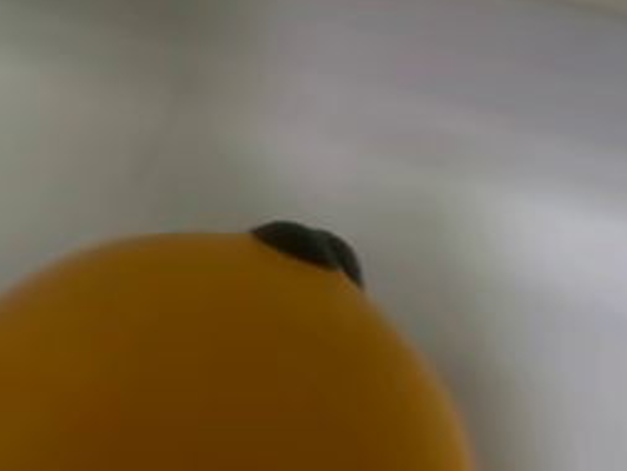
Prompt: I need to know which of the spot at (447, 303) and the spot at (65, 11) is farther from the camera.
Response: The spot at (65, 11)

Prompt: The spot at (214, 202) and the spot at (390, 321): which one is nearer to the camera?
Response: The spot at (390, 321)

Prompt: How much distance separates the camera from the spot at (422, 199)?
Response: 208 mm

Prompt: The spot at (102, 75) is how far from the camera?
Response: 230 mm

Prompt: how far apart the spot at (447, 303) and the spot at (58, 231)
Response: 102 mm

